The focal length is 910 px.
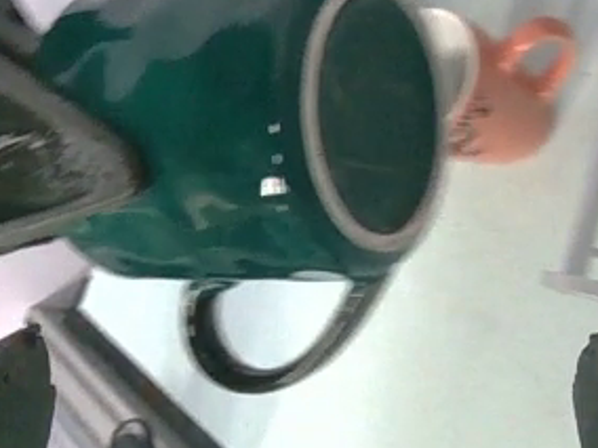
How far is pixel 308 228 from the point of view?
0.21 metres

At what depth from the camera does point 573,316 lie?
0.45m

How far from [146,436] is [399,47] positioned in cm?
52.0

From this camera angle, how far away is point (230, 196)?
0.21 m

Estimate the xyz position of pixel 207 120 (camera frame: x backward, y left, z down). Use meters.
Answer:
(-0.209, 0.021, -0.023)

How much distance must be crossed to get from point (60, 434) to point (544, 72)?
0.53 meters

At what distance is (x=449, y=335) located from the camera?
1.655ft

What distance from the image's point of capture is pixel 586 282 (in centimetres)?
37.7

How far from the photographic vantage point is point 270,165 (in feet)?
0.67

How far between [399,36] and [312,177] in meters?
0.04

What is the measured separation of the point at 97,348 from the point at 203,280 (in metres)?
0.56

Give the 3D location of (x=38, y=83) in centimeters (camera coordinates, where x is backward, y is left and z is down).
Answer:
(-23.2, 6.6, -3.5)

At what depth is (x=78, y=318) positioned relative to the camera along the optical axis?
808mm

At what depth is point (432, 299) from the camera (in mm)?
517

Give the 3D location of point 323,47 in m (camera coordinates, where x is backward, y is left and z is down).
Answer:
(-0.205, -0.006, -0.039)

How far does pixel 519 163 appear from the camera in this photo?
0.49 m

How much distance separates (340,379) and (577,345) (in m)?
0.17
